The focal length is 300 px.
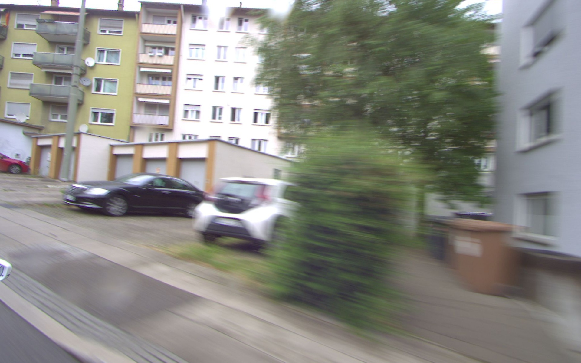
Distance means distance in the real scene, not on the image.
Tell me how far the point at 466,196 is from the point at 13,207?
12.6m

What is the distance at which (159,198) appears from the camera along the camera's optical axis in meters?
10.3

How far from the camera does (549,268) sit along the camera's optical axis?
151 inches

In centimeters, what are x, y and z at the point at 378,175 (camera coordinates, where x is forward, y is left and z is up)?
(326, -95, 15)

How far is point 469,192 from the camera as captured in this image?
8.92m

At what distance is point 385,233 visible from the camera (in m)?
3.27

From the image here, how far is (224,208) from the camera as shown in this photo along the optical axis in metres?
5.77

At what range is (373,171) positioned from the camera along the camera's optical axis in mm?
3209

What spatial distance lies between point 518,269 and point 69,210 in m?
11.1

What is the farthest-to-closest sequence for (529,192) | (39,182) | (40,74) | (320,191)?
(40,74) → (39,182) → (529,192) → (320,191)

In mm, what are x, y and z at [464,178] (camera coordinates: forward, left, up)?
(9255, -5337, 349)

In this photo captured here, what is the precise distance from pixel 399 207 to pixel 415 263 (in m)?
4.11

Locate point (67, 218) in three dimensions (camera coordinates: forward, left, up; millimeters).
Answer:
(7569, 5679, -696)

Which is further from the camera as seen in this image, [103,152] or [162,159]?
[103,152]

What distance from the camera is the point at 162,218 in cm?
1044

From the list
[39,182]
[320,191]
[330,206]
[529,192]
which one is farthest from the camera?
[39,182]

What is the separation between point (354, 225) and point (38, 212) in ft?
28.1

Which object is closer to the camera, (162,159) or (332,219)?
(332,219)

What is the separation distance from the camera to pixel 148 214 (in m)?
11.0

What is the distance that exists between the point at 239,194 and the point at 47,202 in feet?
25.5

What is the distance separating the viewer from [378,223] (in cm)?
328

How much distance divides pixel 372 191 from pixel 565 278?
8.96 feet

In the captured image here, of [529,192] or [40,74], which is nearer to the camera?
[529,192]
